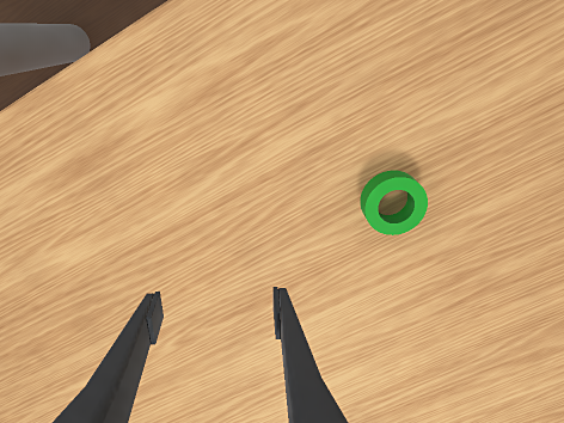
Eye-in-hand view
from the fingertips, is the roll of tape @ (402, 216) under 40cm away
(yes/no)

yes

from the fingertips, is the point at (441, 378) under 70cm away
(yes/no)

yes

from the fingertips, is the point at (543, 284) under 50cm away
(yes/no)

yes

